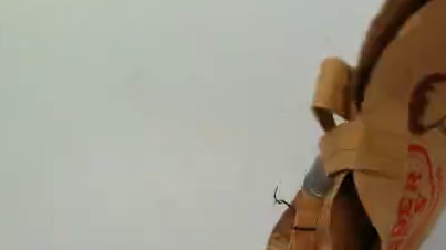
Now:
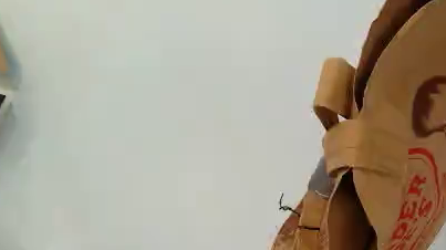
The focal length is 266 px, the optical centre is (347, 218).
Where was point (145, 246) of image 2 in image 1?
[61, 249]
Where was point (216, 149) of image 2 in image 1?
[135, 119]
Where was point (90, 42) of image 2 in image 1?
out of view
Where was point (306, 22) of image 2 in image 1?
out of view
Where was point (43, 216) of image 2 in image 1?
out of view
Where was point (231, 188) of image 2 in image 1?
[159, 172]
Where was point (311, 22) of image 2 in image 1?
out of view
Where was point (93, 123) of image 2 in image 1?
out of view
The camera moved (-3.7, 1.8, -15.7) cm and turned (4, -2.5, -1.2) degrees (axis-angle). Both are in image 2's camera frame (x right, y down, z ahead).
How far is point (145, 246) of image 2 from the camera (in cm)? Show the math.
In image 1: (61, 249)
Lens distortion: too large to triangulate
Depth by eye ≈ 76.4 cm
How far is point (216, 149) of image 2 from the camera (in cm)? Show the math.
In image 1: (135, 119)
Lens distortion: small
Corrected for the turn = (135, 119) rotated by (-4, 2.5, 1.2) degrees = (160, 138)
Parallax in x = 160 - 216 = -56 px
Pixels from centre = 160 - 347 = -187 px
Depth = (focal length · move right - pixels from centre · move ahead) / parallax = (266 · (-3.7) - (-187) · (-15.7)) / (-56) = (-984.2 - 2935.9) / (-56) = -3920.1 / (-56) = 70.0 cm
